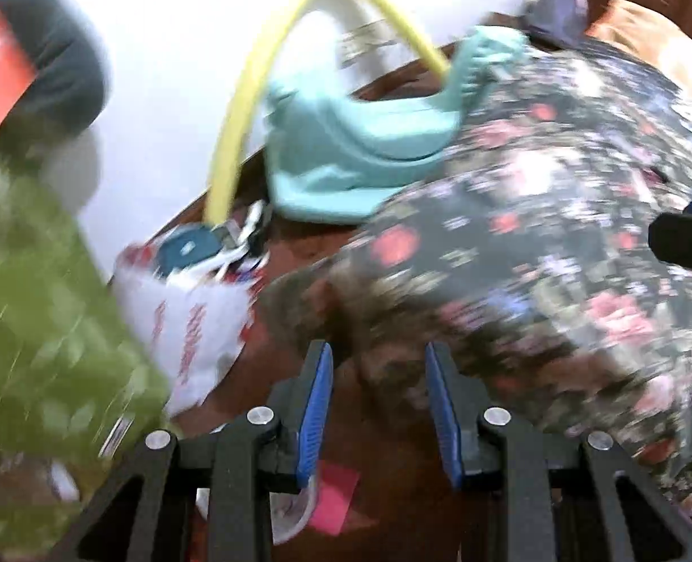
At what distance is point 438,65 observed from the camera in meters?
0.895

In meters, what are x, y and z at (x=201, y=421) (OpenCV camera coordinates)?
(-0.301, 0.289, 0.633)

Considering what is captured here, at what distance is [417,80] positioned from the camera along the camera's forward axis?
1069 millimetres

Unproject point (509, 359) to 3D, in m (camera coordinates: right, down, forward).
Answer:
(0.101, 0.050, 0.197)

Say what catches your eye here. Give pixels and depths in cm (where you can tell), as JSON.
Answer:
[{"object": "yellow tube", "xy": [244, 125], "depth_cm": 69.2}, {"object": "white printed plastic bag", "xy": [193, 329], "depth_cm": 55.5}, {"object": "white trash bin", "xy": [293, 517]}, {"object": "pink scrap", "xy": [336, 497], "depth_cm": 55.0}, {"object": "teal plastic toy", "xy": [357, 159], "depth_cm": 68.4}, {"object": "green leaf-print cloth", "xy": [34, 329]}]

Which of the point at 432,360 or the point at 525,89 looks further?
the point at 525,89

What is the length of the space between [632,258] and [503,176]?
13.1 cm

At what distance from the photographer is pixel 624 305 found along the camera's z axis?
0.612 ft

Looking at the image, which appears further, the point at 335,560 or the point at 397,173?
the point at 397,173

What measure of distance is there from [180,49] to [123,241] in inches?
17.01

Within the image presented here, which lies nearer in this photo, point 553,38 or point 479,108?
point 479,108

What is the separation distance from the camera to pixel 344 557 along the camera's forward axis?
19.74 inches

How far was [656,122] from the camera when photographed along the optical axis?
30.7 centimetres

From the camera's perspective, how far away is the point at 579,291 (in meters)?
0.201

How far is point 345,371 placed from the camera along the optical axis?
2.205ft

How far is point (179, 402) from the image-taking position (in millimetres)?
609

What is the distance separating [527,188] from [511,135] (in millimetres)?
74

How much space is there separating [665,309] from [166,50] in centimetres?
78.7
